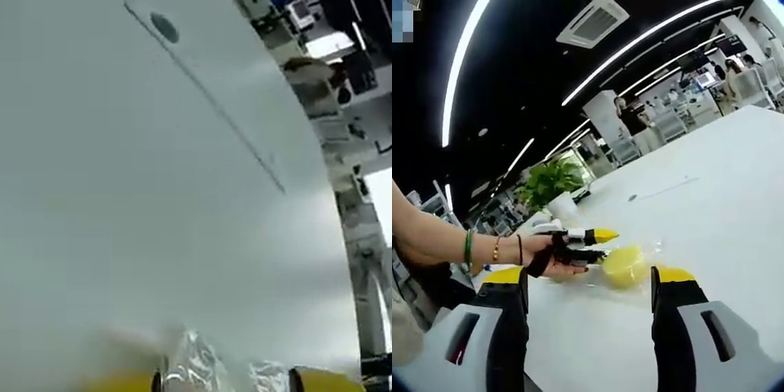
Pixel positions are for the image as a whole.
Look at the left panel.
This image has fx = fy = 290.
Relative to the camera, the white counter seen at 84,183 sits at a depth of 13.1 centimeters.
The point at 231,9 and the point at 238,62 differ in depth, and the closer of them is the point at 238,62.
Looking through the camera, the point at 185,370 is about 13.3 centimeters away.
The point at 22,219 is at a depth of 9.9 centimeters.
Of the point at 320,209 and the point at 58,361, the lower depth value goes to the point at 58,361.
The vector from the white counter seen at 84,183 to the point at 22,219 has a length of 3.8 centimeters.
